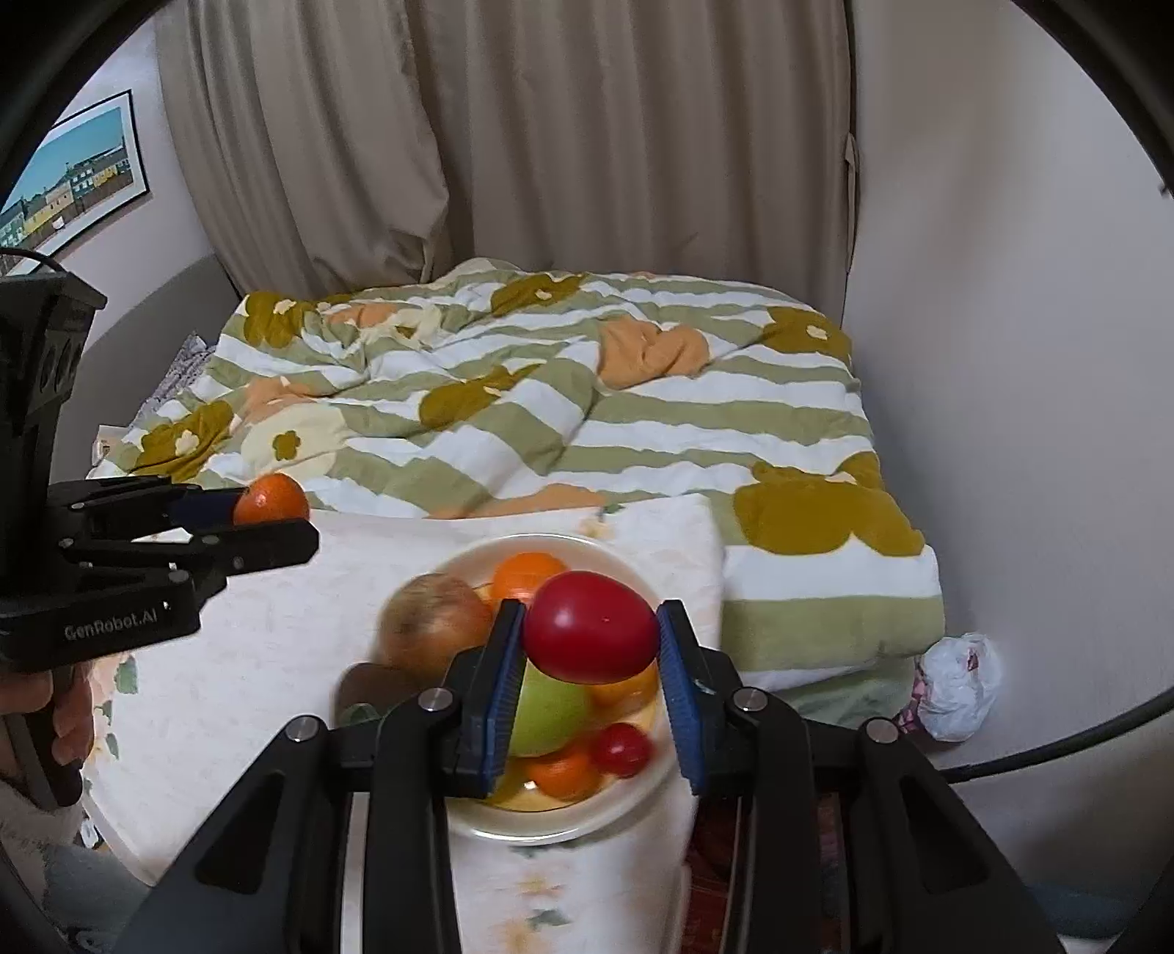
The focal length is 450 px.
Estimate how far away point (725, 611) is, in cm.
43.0
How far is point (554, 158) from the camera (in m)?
0.986
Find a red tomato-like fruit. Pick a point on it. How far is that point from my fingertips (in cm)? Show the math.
Where the fingertips would meet: pixel (591, 625), depth ≈ 12.9 cm
Red tomato-like fruit: pixel (593, 630), depth ≈ 10.5 cm
Ahead = object depth - fingertip depth = 10.5 - 12.9 = -2.4 cm
Right of the fingertips ≈ 0.0 cm
Down from the fingertips ≈ -0.6 cm
Total distance = √(ahead² + right² + down²) = √((-2.4)² + 0.0² + (-0.6)²) = 2.5 cm
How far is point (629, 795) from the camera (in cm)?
19.2
